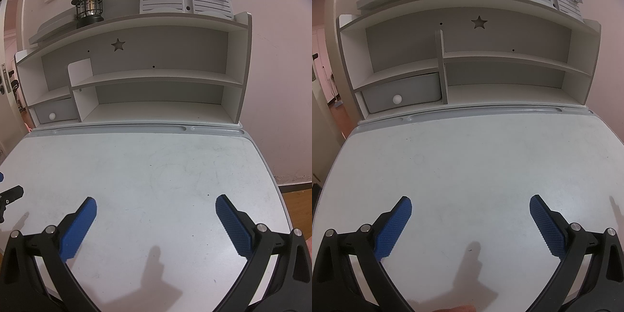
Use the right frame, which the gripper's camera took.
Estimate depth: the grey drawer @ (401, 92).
342 mm

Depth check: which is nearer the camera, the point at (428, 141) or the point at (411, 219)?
The point at (411, 219)

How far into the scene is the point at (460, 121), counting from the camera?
322 mm

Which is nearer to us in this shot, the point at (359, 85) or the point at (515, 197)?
The point at (515, 197)

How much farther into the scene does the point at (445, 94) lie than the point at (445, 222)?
182 mm

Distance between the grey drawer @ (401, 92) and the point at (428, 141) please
184 mm

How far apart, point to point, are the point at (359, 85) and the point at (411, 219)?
389 mm

